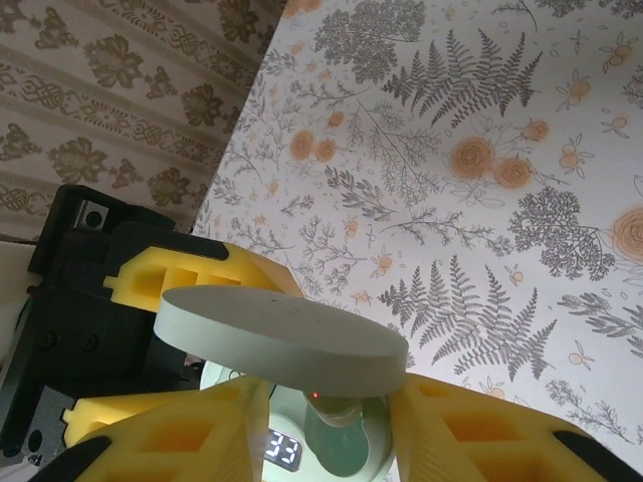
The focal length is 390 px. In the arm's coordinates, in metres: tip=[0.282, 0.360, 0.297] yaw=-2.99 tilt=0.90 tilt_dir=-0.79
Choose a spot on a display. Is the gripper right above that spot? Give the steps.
Display: pixel (284, 449)
Spot straight below the gripper: (329, 390)
Gap right in the image ≈ -0.017 m
Gap up in the image ≈ -0.016 m
Image right, in the arm's axes = (cos(yaw), sin(yaw)) = (cos(-2.99), sin(-2.99)) = (-0.989, -0.151)
Image up, in the arm's axes = (-sin(yaw), cos(yaw)) = (0.151, -0.989)
Move = gap right × image right + gap up × image up = -0.017 × (-0.989, -0.151) + (-0.016) × (0.151, -0.989) = (0.014, 0.018) m
Goal = tip + move = (0.282, 0.360) + (0.014, 0.018) = (0.296, 0.378) m
Distance to move = √(0.014² + 0.018²) = 0.023 m
Lined up (within 0.02 m)? 0.023 ≥ 0.02, so no
